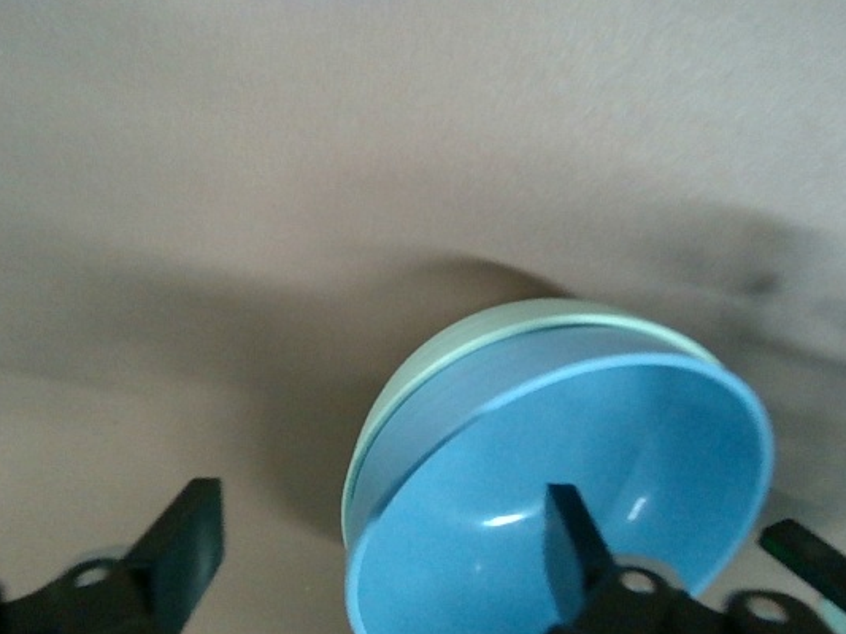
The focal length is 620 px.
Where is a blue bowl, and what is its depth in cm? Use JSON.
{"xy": [610, 410], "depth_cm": 22.3}
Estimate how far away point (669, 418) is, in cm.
21.0
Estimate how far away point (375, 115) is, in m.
0.20
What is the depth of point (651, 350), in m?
0.16
